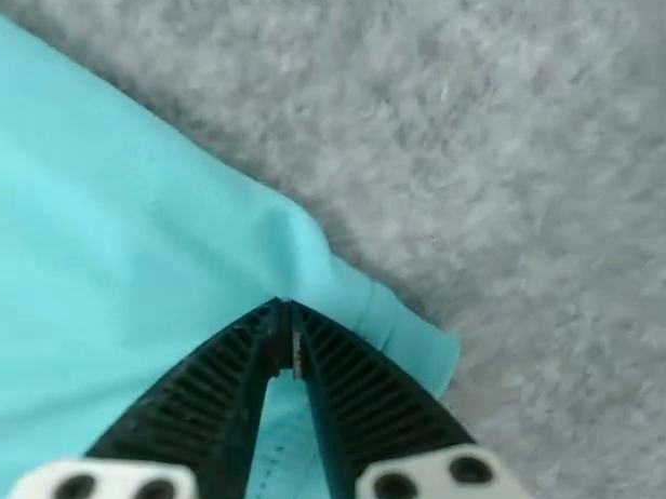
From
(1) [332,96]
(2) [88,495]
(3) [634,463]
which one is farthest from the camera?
(3) [634,463]

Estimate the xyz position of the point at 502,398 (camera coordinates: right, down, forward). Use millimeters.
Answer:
(44, 39, 129)

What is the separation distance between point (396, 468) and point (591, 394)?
0.078 meters

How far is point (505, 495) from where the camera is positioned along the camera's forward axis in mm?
74

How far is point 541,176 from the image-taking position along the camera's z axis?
10.5 centimetres

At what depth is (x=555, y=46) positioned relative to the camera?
94mm

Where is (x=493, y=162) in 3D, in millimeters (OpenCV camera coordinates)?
(33, -18, 103)

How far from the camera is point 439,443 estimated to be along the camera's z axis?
0.085 metres

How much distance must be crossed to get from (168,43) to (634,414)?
0.476 ft

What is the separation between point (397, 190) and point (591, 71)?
0.142 ft

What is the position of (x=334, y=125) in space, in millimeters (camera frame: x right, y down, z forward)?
(0, -25, 99)

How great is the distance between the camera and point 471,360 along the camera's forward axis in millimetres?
124

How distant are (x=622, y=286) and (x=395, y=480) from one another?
76 mm

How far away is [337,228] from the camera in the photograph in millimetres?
108

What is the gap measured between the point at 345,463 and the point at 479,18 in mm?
83

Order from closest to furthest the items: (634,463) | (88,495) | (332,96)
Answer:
(88,495)
(332,96)
(634,463)

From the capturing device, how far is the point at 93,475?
0.074m

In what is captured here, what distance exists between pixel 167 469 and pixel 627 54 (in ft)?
0.363

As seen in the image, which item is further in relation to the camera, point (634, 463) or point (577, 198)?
point (634, 463)

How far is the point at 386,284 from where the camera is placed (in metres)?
0.113

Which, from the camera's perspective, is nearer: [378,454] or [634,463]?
[378,454]

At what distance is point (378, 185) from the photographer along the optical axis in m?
0.104
